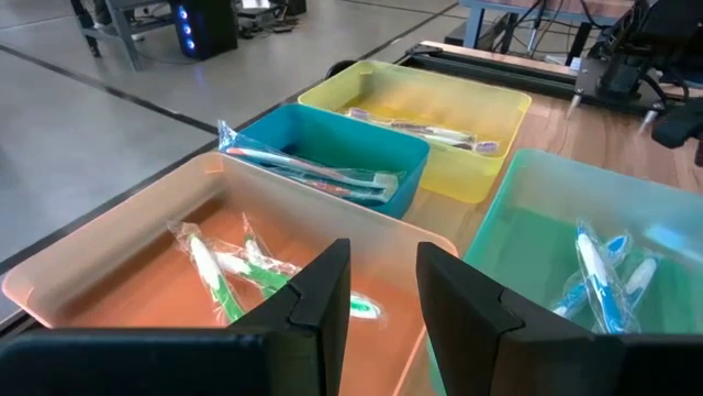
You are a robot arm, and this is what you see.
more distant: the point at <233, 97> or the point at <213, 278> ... The point at <233, 97>.
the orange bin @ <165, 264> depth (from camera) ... 32.0 centimetres.
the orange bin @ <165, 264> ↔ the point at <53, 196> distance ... 192.6 centimetres.
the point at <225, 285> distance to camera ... 29.0 centimetres.
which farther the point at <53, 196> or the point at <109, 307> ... The point at <53, 196>.
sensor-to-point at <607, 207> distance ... 35.1 centimetres.
